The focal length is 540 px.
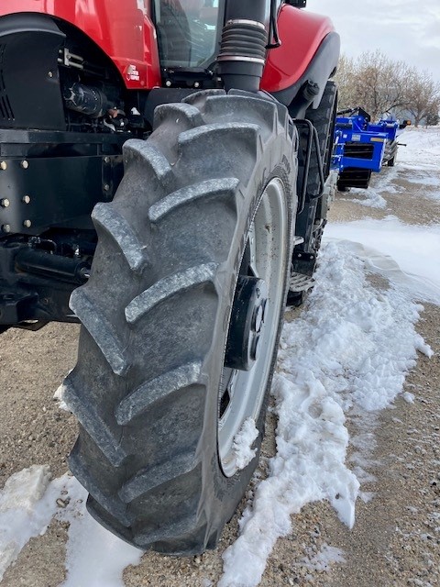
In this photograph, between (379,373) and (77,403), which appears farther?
(379,373)

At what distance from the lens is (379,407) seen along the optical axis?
2693 millimetres

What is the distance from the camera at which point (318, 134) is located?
10.6 feet

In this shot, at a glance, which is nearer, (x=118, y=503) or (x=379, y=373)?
(x=118, y=503)

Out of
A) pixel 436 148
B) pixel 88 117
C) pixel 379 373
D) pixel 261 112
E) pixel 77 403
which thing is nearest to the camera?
pixel 77 403

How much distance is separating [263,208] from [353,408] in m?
1.20

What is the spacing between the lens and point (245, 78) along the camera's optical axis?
6.25 feet

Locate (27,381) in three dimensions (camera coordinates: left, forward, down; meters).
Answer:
(0.97, 2.73, 0.44)

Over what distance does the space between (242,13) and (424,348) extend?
7.54ft

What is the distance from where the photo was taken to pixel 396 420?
260 centimetres

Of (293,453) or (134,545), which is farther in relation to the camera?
(293,453)

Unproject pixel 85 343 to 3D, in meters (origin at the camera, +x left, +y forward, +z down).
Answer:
(0.32, 1.28, 0.12)

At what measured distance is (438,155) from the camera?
65.8ft

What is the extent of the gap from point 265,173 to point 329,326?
1986 millimetres

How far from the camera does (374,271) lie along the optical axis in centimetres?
478

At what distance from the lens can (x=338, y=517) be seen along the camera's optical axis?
1.95m

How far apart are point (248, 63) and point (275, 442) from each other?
1488 millimetres

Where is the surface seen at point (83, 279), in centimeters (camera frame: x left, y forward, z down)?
(44, 177, -5)

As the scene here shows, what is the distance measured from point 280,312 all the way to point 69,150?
1.05 metres

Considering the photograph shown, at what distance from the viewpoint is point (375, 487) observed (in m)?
2.14

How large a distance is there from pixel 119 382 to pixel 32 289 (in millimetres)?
822

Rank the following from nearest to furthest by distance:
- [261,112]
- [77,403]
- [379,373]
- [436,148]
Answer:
[77,403] < [261,112] < [379,373] < [436,148]

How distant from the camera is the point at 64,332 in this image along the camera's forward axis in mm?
3227
